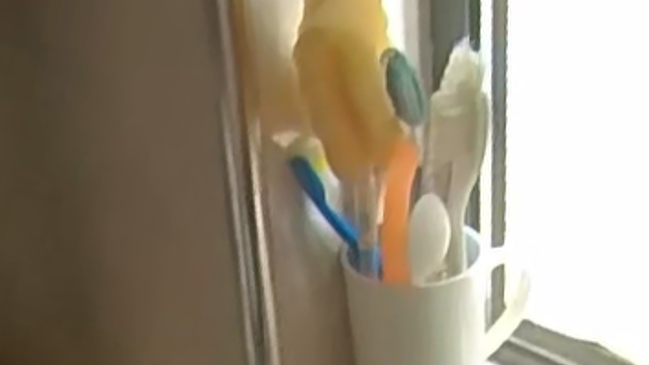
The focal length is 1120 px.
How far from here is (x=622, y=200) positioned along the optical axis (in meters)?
0.802

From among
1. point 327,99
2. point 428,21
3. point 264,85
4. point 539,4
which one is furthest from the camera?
point 539,4

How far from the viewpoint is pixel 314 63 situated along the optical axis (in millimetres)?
408

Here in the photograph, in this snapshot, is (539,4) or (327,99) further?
(539,4)

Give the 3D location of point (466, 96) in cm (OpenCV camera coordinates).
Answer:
(5.3, -3.2, 42.2)

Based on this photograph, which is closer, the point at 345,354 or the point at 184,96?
the point at 345,354

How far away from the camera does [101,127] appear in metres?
0.861

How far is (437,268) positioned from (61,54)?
461 millimetres

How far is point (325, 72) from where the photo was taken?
0.411 m

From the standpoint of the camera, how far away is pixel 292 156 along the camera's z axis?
47.8 cm

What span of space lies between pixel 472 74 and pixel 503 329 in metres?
0.170

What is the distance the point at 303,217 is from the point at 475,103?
0.350 ft

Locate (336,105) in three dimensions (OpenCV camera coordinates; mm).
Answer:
(4, -29, 423)

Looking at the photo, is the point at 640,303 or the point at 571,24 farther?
the point at 640,303

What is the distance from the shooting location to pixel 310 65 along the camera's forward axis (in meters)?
0.407

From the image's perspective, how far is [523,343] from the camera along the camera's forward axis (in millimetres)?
548

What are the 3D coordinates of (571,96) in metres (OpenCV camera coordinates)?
(0.160, -0.056, 0.732)

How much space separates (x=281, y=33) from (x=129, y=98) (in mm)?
424

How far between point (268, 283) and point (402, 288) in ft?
0.225

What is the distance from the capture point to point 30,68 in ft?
2.745

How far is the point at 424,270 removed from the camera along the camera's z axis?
45.7 centimetres

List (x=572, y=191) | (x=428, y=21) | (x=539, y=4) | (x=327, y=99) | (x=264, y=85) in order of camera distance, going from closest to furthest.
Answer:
(x=327, y=99) → (x=264, y=85) → (x=428, y=21) → (x=539, y=4) → (x=572, y=191)

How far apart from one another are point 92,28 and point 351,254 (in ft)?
1.215
